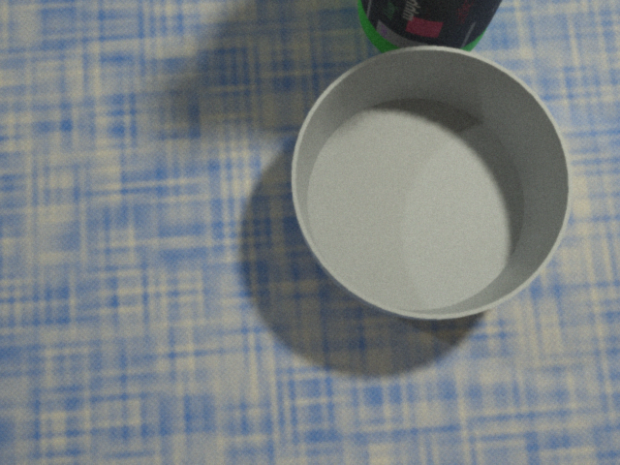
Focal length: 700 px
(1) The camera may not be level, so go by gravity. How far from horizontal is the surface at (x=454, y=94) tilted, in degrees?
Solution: 78 degrees
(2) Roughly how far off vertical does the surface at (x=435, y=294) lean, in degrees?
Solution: 90 degrees
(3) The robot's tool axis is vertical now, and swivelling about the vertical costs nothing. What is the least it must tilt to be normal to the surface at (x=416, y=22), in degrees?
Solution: 90 degrees
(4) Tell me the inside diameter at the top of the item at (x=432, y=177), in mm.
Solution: 105 mm
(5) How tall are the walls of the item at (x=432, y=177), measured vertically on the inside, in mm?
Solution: 41 mm
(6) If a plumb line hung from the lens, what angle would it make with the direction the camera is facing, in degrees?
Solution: 10 degrees
